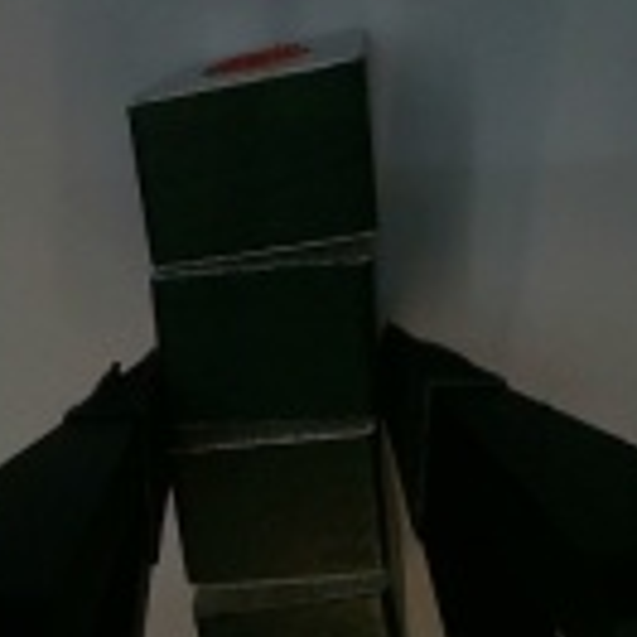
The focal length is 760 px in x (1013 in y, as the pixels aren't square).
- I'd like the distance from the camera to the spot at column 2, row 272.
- 15.4 cm
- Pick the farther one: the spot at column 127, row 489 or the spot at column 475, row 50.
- The spot at column 475, row 50
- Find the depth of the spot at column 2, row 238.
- 15.3 cm
